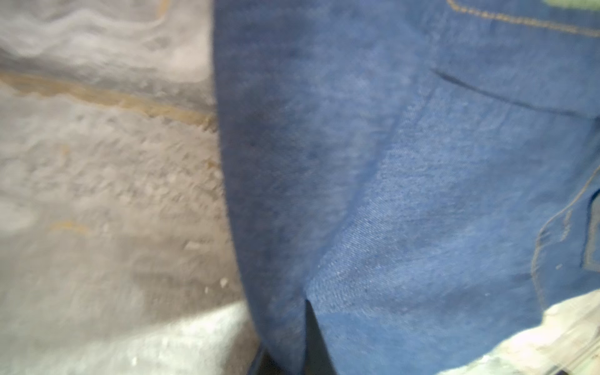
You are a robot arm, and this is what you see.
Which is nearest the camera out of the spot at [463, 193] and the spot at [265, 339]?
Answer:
the spot at [265, 339]
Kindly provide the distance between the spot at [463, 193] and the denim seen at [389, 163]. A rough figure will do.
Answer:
47 mm
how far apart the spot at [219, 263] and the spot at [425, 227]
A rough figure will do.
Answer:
98 mm
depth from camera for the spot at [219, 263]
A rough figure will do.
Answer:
92 mm
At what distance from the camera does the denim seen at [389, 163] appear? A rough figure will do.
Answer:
87 mm
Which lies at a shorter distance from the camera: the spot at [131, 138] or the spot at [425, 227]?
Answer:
the spot at [131, 138]
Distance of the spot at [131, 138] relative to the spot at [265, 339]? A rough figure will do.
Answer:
79 mm
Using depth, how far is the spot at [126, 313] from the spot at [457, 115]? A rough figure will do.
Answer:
155 mm
